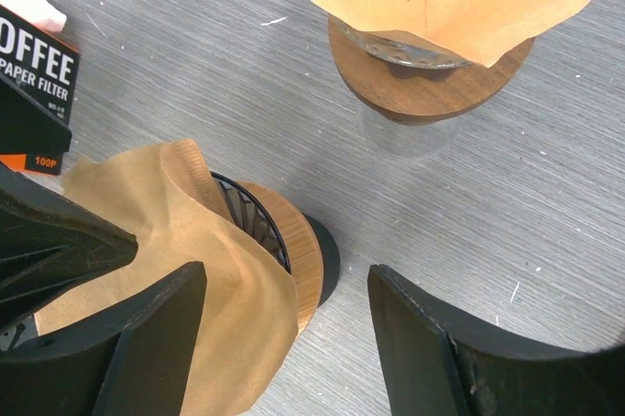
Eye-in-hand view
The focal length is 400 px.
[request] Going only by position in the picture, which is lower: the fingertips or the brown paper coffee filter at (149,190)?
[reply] the fingertips
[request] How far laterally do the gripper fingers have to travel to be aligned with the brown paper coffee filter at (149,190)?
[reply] left by 4.9 centimetres
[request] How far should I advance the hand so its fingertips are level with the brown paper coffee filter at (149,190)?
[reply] about 2.0 centimetres
